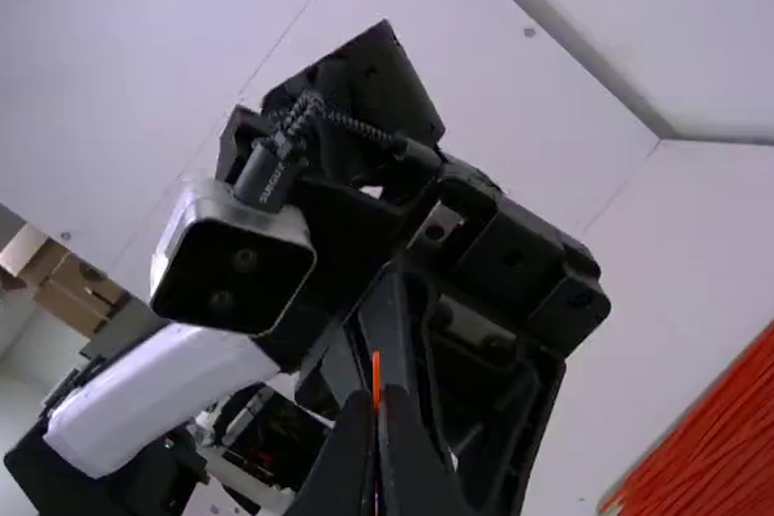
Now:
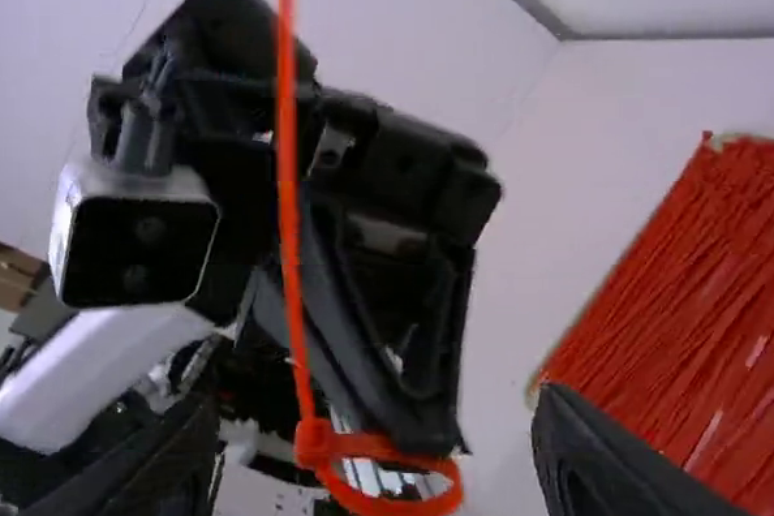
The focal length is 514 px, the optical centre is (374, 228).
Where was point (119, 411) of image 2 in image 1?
[166, 446]
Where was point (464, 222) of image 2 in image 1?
moved
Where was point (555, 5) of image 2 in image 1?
[659, 106]
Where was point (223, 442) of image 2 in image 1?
[256, 505]
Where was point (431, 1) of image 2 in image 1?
[531, 90]
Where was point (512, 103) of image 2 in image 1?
[604, 198]
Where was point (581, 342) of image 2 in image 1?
[667, 466]
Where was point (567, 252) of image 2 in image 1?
[655, 361]
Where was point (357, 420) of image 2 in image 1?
moved
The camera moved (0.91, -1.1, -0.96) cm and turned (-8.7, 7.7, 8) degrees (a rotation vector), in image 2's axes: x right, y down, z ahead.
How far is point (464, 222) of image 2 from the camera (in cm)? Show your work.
In image 1: it moved, so can't triangulate
Depth ≈ 17.6 cm
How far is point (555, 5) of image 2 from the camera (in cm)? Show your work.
In image 1: (659, 106)
Lens distortion: small
With the camera's turn undone = (659, 106) rotated by (8.7, -7.7, -8) degrees = (562, -4)
Parallax in y = -4 - 5 = -9 px, too small to triangulate
Depth ≈ 85.9 cm
